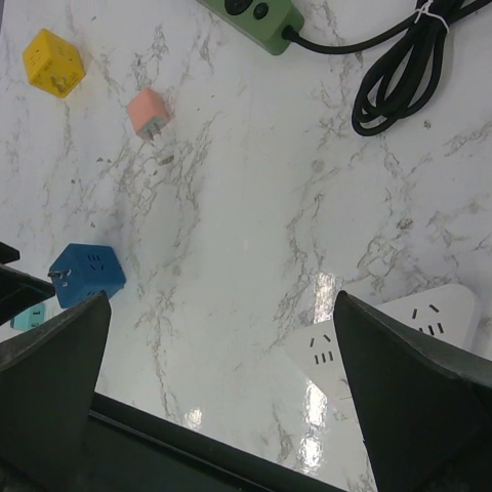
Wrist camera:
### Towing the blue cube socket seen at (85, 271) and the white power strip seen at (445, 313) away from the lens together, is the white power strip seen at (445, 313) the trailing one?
yes

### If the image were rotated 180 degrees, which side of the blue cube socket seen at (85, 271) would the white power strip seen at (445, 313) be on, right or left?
left

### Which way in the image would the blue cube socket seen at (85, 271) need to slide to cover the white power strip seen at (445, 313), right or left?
right

